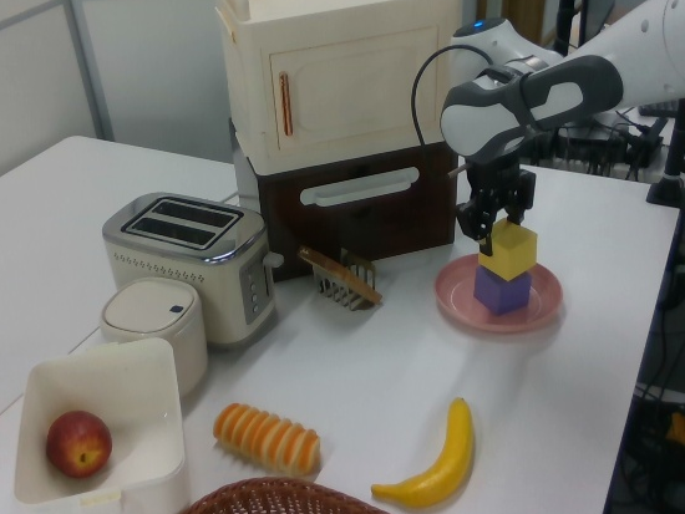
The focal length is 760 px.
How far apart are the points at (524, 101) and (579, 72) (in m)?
0.076
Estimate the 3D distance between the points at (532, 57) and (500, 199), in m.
0.244
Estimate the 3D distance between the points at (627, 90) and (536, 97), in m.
0.095
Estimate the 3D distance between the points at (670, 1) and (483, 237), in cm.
50.0
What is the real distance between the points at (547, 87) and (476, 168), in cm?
29.1
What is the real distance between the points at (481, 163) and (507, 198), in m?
0.095
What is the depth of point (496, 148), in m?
0.904
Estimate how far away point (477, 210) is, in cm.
114.6
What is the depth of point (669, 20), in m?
0.697
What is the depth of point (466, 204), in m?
1.113
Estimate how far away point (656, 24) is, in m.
0.712
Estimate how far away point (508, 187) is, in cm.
112.4
